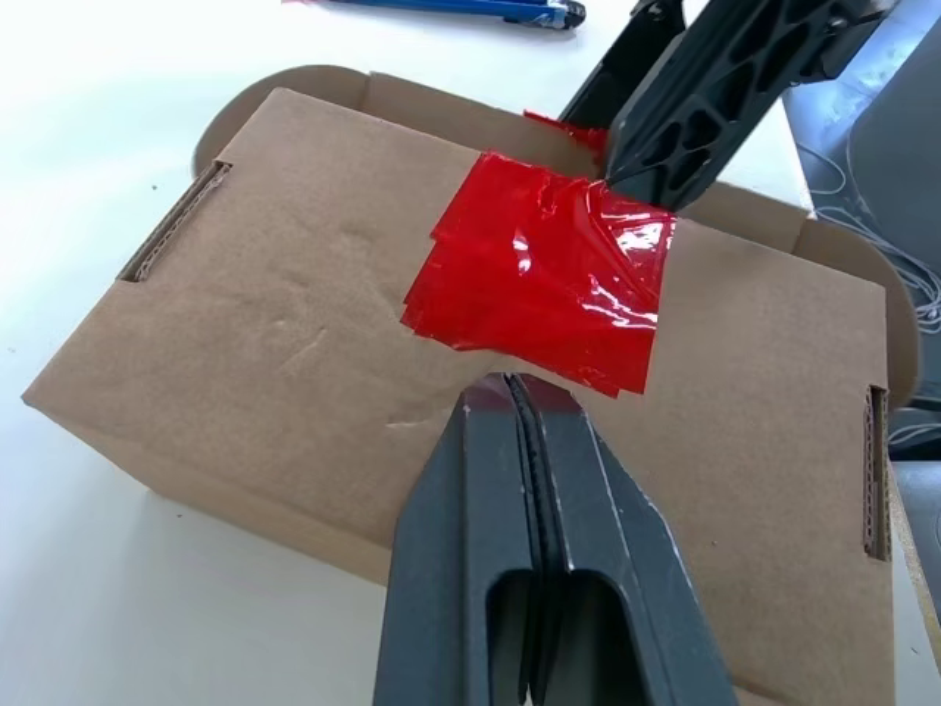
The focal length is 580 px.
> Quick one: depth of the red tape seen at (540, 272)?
0.118 m
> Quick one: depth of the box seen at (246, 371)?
0.103 m
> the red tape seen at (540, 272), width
0.048 m
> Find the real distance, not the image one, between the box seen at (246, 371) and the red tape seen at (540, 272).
0.059 m
